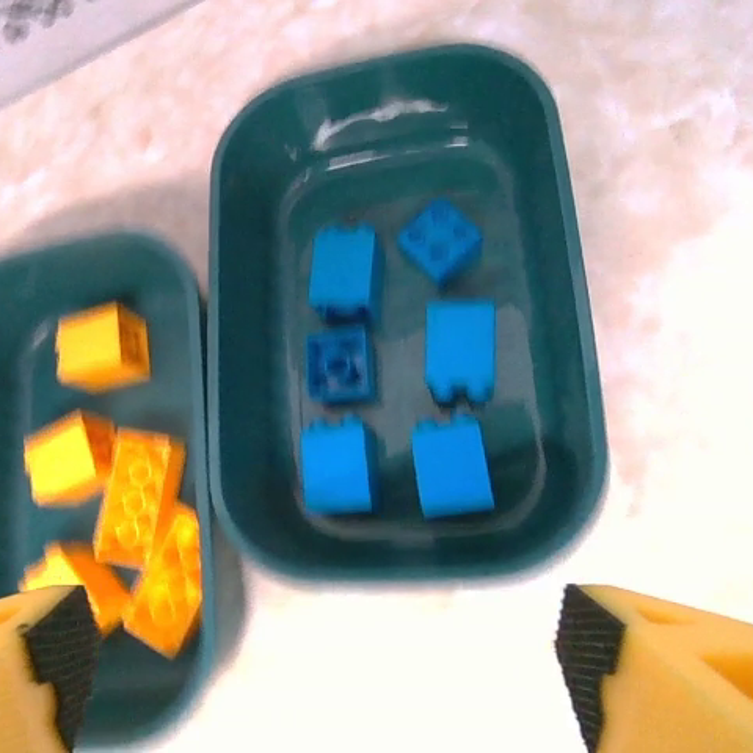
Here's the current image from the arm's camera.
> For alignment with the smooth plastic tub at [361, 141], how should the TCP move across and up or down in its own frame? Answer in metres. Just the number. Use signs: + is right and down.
[0.021, -0.044]
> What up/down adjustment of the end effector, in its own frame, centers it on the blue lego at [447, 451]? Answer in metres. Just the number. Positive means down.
0.078
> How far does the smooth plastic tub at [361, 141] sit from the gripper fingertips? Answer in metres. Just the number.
0.301
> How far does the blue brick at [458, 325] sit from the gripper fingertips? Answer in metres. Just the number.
0.217
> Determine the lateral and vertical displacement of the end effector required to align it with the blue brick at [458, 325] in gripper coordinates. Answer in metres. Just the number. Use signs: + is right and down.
[0.063, 0.030]
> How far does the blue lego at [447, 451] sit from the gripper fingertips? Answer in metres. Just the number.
0.196
